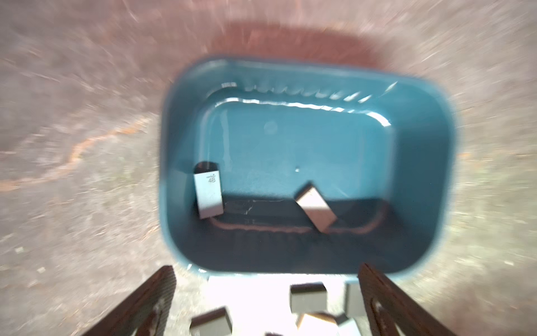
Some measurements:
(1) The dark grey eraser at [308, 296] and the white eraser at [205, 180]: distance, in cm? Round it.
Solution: roughly 18 cm
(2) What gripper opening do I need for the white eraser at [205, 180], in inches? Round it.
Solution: I'd estimate 1 in.
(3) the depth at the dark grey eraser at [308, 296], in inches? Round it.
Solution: Approximately 9 in.
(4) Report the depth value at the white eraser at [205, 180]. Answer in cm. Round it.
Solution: Depth: 19 cm.
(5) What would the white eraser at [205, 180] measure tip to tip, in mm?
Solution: That's around 44 mm.
